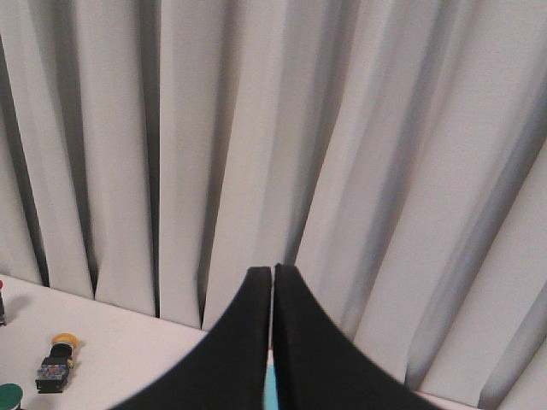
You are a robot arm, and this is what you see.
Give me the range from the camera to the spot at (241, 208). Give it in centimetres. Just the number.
56.9
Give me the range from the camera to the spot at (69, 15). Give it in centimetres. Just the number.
54.4
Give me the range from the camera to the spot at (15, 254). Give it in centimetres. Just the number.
74.1
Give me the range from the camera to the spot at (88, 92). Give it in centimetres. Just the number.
54.2
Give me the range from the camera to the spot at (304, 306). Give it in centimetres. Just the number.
9.0
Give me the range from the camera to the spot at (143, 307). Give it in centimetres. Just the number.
73.7
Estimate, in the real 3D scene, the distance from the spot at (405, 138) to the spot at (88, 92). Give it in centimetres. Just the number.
40.3
